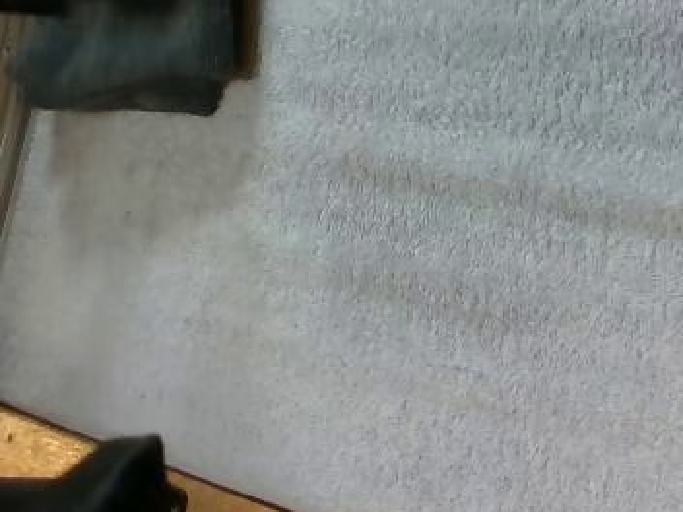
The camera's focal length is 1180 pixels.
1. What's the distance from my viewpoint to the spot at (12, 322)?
The spot at (12, 322) sits about 695 millimeters away.
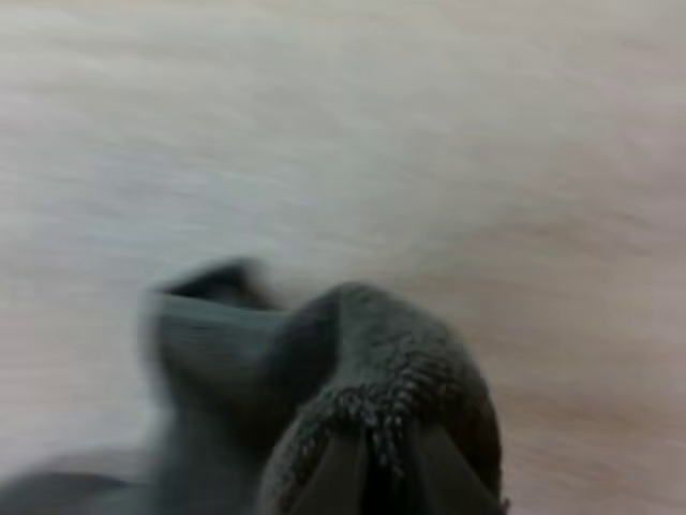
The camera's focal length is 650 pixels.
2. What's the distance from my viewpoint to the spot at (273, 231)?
The spot at (273, 231) sits about 337 millimeters away.
